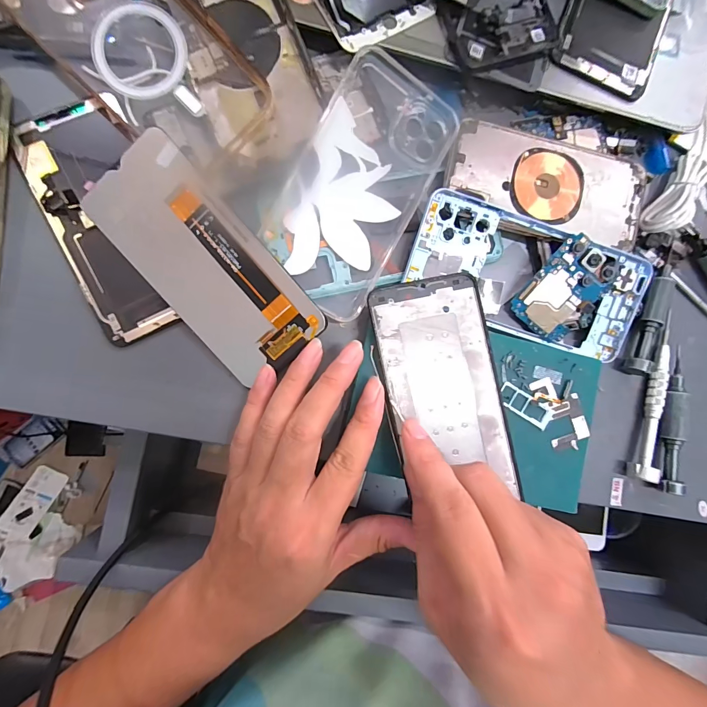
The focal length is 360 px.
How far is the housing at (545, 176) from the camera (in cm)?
24.6
